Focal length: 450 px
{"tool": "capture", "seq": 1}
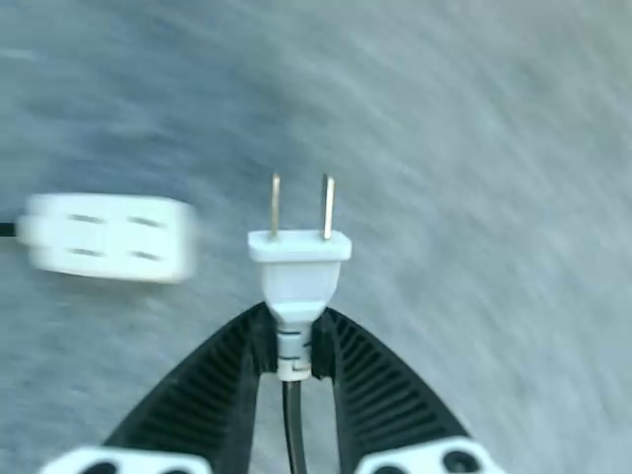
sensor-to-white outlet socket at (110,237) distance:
17.7 cm.
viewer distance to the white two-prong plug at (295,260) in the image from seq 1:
11.5 cm.
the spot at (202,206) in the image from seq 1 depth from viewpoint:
19.5 cm.
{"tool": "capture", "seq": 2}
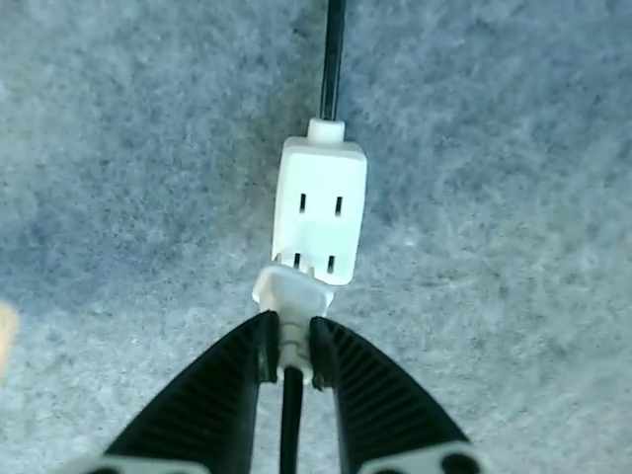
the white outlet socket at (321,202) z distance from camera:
15.4 cm.
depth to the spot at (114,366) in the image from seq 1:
19.6 cm.
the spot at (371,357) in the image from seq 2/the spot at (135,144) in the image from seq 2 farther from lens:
The spot at (135,144) in the image from seq 2.
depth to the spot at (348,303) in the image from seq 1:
19.8 cm.
